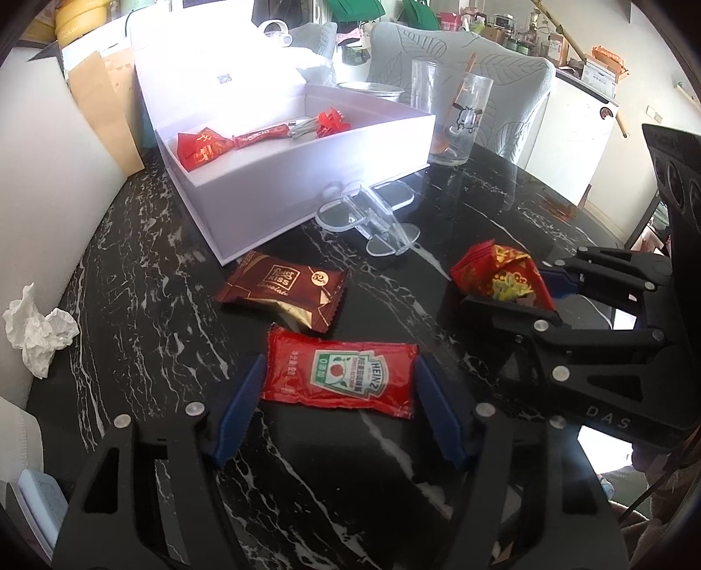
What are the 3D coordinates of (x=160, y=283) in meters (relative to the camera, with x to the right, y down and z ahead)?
(-0.124, 0.001, 0.155)

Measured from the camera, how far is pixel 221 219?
144mm

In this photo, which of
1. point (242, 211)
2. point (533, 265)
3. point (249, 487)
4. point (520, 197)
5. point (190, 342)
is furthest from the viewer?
point (520, 197)

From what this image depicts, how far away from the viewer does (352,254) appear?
0.562ft

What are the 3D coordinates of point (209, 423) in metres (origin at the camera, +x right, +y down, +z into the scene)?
(-0.040, 0.043, 0.066)

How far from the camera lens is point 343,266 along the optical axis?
16.5 cm

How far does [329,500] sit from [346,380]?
56 mm

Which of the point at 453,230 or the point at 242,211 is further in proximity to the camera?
the point at 453,230

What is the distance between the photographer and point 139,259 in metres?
0.169

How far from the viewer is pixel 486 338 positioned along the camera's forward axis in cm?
13.3

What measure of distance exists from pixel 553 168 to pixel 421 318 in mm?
1685

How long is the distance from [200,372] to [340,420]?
0.074 metres

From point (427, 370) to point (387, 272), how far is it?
0.075 m

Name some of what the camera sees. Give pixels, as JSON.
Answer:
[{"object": "booklet", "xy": [37, 504]}]

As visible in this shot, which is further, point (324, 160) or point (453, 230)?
point (453, 230)

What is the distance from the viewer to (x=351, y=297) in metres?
0.151

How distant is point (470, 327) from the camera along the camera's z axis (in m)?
0.138

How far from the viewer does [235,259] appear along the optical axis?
0.550 ft
